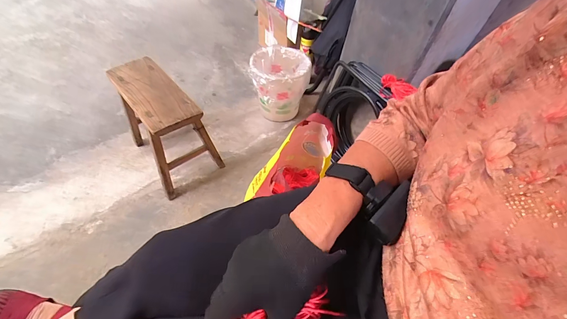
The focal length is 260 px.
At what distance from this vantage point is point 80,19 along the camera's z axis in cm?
138.7

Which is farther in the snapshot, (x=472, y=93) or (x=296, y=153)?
(x=296, y=153)

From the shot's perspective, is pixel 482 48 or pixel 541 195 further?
pixel 482 48

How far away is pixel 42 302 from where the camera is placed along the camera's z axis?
0.544 meters

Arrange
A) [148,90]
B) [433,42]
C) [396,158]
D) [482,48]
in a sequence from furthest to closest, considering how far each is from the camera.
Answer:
[148,90]
[433,42]
[396,158]
[482,48]

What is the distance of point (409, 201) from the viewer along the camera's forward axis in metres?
0.259

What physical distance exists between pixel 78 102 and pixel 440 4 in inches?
50.74

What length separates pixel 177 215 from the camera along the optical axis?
0.808 meters

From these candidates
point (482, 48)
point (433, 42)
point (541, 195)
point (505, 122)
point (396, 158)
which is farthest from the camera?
point (433, 42)

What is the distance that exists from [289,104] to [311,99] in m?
0.216

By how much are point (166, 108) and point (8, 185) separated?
0.649 metres

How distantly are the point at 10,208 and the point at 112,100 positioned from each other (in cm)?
51.8

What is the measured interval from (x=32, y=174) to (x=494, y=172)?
122.2cm

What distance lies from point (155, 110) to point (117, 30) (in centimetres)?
101.6

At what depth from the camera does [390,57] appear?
704mm

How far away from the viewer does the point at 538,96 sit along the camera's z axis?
180 millimetres

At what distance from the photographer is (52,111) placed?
1037mm

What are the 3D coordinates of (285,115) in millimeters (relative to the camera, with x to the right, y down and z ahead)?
(9, -177, 1044)

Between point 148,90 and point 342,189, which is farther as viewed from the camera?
point 148,90

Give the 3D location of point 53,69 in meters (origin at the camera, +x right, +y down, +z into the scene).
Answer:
(-1.023, -0.398, 1.161)

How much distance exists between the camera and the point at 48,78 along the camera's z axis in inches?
44.56

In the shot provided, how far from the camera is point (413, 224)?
24.6cm

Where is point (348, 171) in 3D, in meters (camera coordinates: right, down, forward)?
(0.073, 0.013, 0.293)
